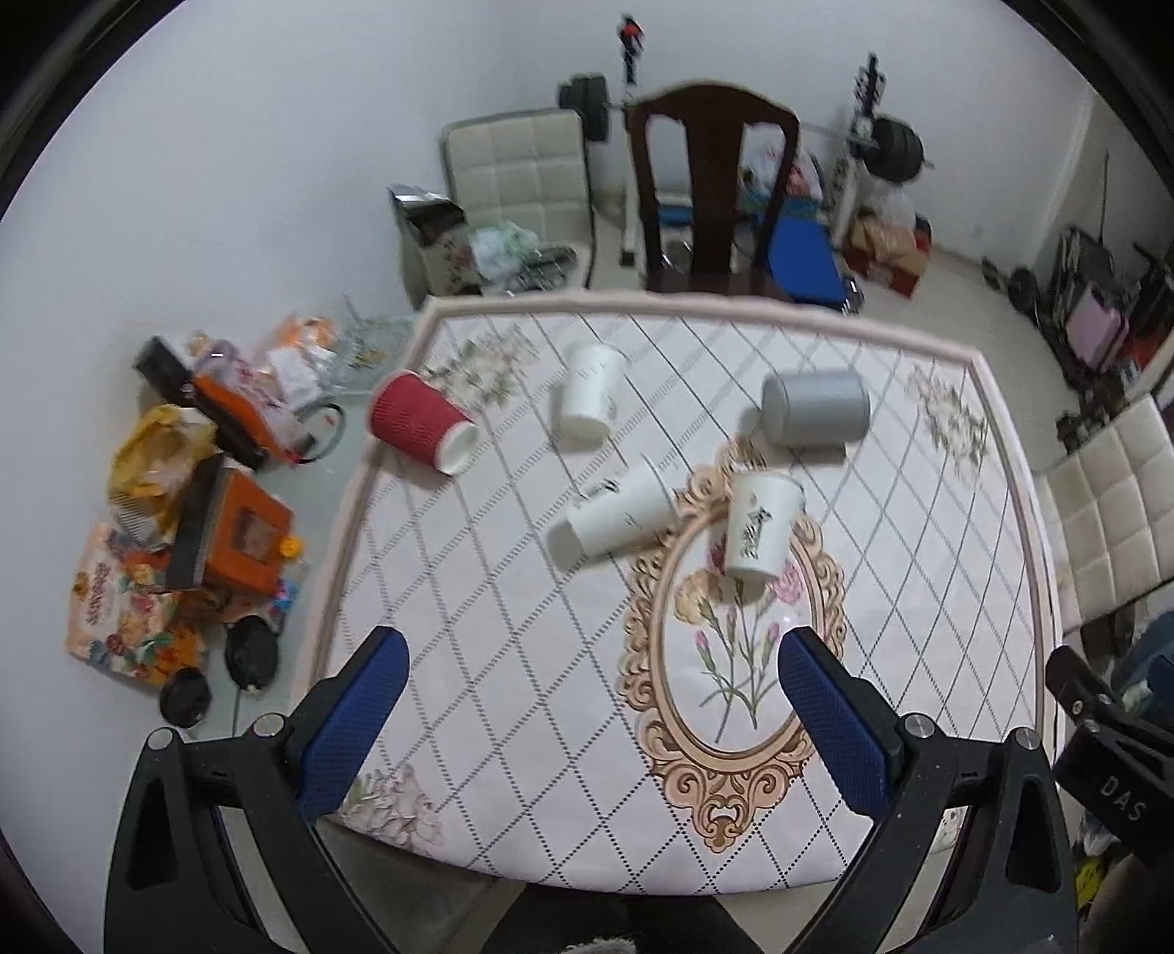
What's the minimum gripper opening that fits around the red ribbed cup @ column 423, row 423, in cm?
Around 8 centimetres
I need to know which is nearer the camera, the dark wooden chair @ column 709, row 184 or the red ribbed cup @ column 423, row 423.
The red ribbed cup
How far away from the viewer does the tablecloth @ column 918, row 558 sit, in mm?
Around 388 millimetres
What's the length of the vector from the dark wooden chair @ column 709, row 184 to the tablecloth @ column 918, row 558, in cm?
Around 97 centimetres
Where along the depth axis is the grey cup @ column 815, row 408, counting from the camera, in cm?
Around 40 centimetres
